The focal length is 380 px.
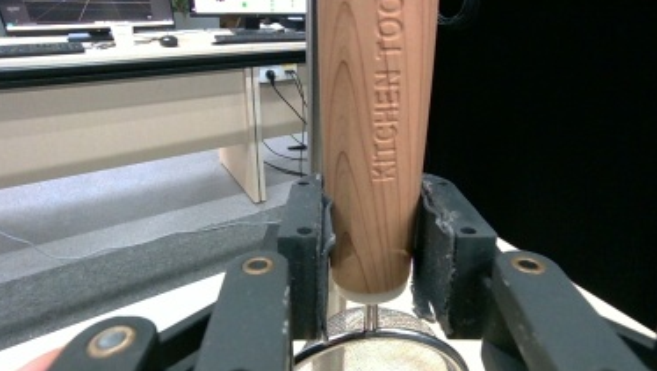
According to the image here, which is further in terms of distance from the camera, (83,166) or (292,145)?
(292,145)

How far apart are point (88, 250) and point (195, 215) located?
1.518 feet

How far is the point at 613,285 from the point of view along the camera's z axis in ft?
3.324

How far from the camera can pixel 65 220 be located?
5.974ft

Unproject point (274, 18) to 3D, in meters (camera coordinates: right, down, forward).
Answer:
(-0.285, -0.889, 2.014)

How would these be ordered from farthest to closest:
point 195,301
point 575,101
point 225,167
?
point 225,167 > point 575,101 > point 195,301

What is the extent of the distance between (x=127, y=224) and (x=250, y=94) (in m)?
0.852

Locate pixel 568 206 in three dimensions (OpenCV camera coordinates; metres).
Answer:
(0.690, 0.061, 1.074)

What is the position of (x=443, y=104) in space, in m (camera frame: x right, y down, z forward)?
(0.427, -0.301, 1.398)

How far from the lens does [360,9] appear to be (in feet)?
0.257

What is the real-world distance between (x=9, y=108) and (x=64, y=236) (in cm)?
64.3

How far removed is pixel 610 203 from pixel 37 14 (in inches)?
84.84

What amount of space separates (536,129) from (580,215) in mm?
273

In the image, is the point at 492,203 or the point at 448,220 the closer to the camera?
the point at 448,220

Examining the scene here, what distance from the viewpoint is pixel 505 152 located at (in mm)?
1214

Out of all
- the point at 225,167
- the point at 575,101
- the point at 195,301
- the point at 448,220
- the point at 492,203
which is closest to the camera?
the point at 448,220

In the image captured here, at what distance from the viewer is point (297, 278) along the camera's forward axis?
0.080 metres

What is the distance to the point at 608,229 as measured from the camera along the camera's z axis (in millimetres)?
992

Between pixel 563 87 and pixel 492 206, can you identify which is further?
pixel 492 206

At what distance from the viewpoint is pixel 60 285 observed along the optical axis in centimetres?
144.5

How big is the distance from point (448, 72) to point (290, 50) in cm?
56.8

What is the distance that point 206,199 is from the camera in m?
2.014

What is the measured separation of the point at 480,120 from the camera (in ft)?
4.167
